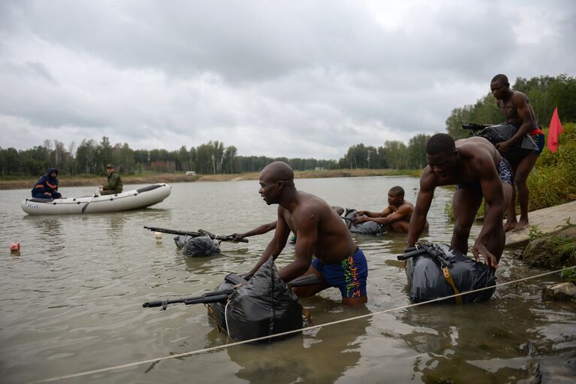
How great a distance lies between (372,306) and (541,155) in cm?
1294

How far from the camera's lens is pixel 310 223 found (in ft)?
13.4

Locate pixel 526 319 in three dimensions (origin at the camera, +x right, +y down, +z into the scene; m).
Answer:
(2.44, 1.30, 4.00)

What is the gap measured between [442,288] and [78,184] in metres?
81.4

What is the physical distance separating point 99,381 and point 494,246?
14.5 ft

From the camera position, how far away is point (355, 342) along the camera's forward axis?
12.3 ft

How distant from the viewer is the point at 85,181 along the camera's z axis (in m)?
74.6

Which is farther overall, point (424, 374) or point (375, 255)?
point (375, 255)

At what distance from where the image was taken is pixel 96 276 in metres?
6.77

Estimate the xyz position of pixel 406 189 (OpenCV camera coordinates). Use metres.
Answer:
(10.73, -0.20, 35.47)

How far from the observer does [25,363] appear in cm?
355

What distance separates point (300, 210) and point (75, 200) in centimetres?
1767

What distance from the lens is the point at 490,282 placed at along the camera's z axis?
179 inches

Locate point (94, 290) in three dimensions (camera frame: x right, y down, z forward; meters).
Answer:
(-2.91, 1.48, 5.88)

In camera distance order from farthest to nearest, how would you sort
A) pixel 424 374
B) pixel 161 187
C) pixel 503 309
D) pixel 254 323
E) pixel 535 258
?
pixel 161 187, pixel 535 258, pixel 503 309, pixel 254 323, pixel 424 374

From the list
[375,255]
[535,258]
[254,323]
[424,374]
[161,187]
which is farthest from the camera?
[161,187]

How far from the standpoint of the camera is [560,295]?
14.6 feet

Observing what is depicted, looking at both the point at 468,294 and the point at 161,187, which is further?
the point at 161,187

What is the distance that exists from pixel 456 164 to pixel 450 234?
6210 mm

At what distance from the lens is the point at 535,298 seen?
4.61 m

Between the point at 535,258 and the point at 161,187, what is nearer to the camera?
the point at 535,258

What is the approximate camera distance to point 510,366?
3.06 m

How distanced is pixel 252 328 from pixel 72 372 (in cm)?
158
